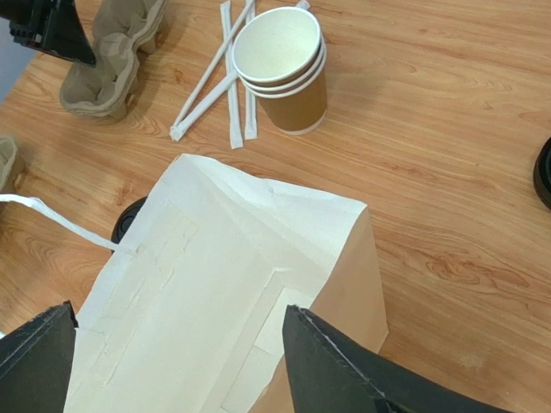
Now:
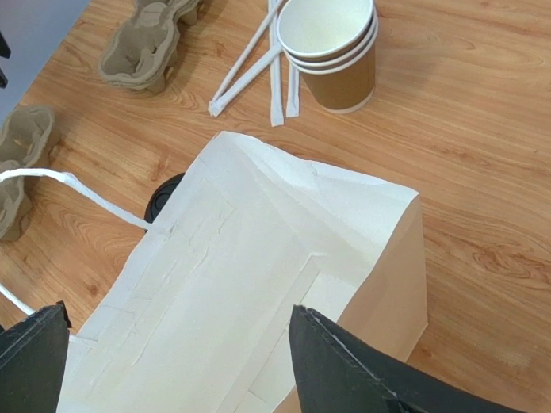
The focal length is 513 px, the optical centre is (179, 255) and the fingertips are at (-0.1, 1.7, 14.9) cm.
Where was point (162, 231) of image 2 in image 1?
[128, 252]
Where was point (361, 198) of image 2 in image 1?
[316, 213]
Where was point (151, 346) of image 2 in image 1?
[122, 365]
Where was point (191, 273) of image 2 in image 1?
[158, 292]
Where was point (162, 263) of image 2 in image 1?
[130, 283]
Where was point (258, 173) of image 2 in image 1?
[219, 193]
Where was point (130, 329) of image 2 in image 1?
[101, 349]
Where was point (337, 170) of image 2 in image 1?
[292, 187]
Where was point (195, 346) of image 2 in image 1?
[165, 363]
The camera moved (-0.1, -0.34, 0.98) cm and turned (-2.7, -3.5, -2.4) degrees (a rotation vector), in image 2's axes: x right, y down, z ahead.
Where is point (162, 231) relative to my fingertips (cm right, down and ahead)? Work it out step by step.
Match in image 1: (128, 252)
Lens distortion: small
With the camera's turn undone = (128, 252) rotated by (2.7, 3.5, 2.4) degrees = (160, 226)
Shift in y = 226 - 231 = -5 px, too small to triangulate
Estimated depth ≈ 28.8 cm
Right of the camera = (x - centre x) × depth / focal length = (162 - 179) × 28.8 / 513 = -1.0 cm
Down from the camera = (y - centre y) × depth / focal length = (231 - 255) × 28.8 / 513 = -1.3 cm
Offset = (right, down, depth) - fingertips = (-1.0, -1.3, 28.8) - (-0.1, 1.7, 14.9) = (-0.9, -3.0, 13.9) cm
Between the fingers? no
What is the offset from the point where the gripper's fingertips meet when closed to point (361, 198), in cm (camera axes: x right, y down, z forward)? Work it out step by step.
Match in image 1: (316, 213)
Lens distortion: small
With the camera's turn undone = (316, 213) rotated by (2.7, 3.5, 2.4) degrees = (353, 194)
Shift in x = 353 - 361 = -8 px, too small to triangulate
Estimated depth ≈ 26.3 cm
Right of the camera = (x - centre x) × depth / focal length = (361 - 179) × 26.3 / 513 = 9.3 cm
Down from the camera = (y - centre y) × depth / focal length = (198 - 255) × 26.3 / 513 = -2.9 cm
Offset = (right, down, depth) - fingertips = (9.3, -2.9, 26.3) - (-0.1, 1.7, 14.9) = (9.4, -4.6, 11.4) cm
Between the fingers? no
